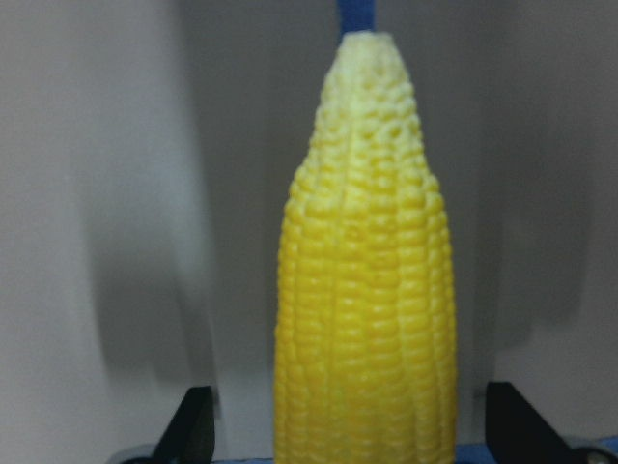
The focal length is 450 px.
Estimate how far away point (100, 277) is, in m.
0.147
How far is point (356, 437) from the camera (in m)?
0.113
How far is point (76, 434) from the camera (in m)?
0.163
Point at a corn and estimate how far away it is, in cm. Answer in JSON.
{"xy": [365, 372], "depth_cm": 11.0}
